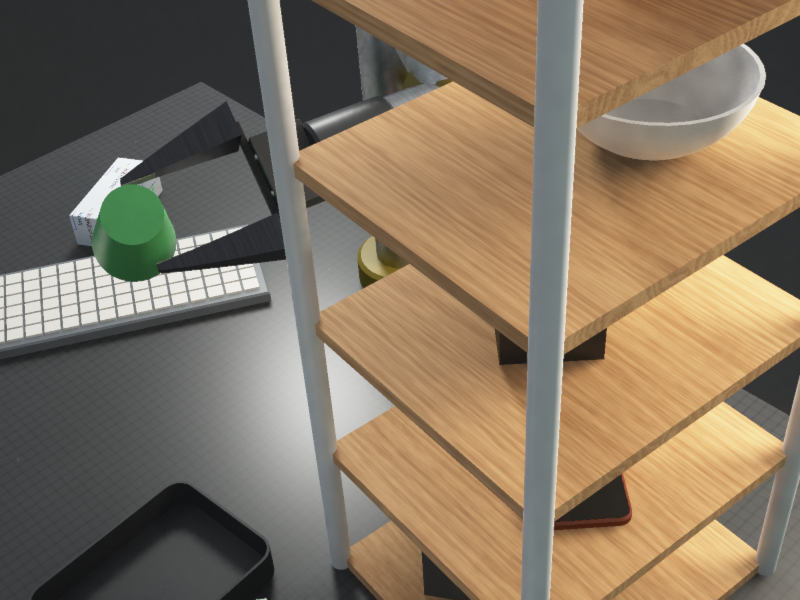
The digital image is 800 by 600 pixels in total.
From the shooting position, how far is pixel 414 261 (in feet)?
2.033

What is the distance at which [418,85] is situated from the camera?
99.2cm

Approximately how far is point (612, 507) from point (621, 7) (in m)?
0.386

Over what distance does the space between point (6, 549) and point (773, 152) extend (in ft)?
2.328

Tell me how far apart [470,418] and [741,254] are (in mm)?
1944

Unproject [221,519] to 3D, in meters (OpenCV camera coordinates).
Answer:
(-0.154, 0.189, 0.981)

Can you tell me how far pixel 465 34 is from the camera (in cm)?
52.6

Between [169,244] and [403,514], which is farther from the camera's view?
[169,244]

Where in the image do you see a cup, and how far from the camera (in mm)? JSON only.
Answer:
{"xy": [132, 234], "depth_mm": 885}

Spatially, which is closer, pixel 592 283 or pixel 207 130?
pixel 592 283

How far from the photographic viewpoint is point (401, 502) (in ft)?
2.688

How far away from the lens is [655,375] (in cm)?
71.9

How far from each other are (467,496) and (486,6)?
394 millimetres

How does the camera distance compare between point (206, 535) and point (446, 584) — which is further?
point (206, 535)

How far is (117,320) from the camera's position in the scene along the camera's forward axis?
3.890 ft

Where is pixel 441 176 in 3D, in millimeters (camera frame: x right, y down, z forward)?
(24, -73, 669)

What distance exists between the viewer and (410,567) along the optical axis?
36.78 inches

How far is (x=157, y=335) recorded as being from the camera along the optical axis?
1.186 m
